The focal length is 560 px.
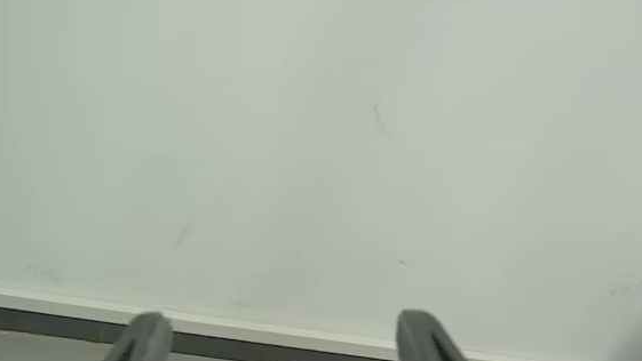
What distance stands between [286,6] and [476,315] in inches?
17.74

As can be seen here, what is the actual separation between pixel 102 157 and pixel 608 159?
563mm

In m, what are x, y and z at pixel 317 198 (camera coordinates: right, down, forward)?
(-0.004, 0.021, 0.662)

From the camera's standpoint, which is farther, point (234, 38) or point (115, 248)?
point (115, 248)

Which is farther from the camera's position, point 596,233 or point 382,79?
point 596,233

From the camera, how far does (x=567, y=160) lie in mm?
650

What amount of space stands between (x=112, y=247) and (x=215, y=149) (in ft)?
0.63

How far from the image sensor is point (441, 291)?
720 mm

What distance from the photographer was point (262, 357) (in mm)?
753

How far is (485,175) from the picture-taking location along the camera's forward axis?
2.147 feet

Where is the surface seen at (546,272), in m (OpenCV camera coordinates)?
(0.281, 0.116, 0.711)

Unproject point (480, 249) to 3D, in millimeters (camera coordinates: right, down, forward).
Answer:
(194, 85, 694)

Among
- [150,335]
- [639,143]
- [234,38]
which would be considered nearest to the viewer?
[150,335]

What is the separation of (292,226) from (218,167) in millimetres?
114

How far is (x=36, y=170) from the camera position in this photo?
2.093ft

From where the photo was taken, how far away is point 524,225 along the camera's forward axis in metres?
0.68

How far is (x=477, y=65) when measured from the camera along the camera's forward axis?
0.60 metres

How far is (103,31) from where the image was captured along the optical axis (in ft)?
1.90

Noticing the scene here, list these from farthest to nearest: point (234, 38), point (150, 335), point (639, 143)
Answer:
1. point (639, 143)
2. point (234, 38)
3. point (150, 335)

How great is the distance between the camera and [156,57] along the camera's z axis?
0.59m

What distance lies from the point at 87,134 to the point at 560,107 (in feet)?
1.67

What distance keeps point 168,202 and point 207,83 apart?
15.1 centimetres

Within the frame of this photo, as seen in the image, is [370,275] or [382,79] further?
[370,275]
